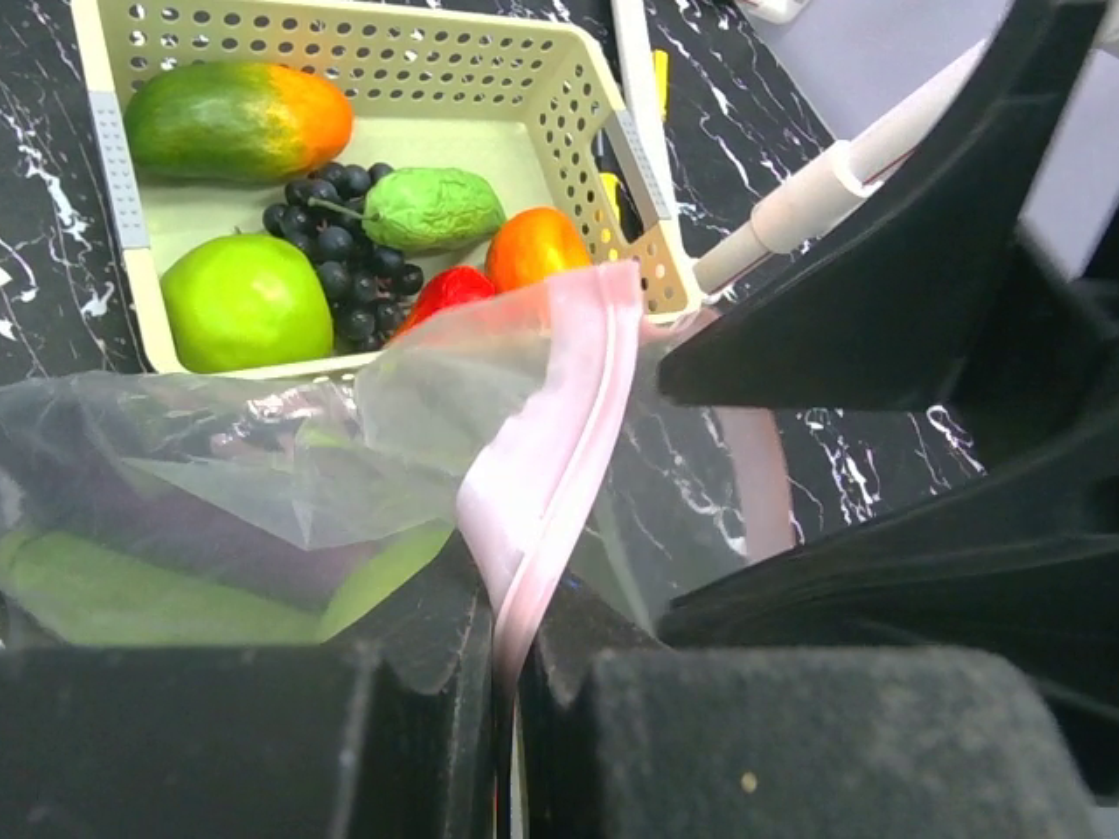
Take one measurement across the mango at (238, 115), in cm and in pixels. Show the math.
Physical size ≈ 6.4 cm
Edge pixels: (238, 60), (238, 184)
Size in pixels = 184 - 60 = 124 px
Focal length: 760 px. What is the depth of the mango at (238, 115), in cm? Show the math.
Distance = focal length · physical size / size in pixels = 760 · 6.4 / 124 = 39.2 cm
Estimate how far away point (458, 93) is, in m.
0.48
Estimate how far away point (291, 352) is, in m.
0.34
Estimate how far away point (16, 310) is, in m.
0.36
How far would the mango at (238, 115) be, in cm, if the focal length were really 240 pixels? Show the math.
Distance = focal length · physical size / size in pixels = 240 · 6.4 / 124 = 12.4 cm
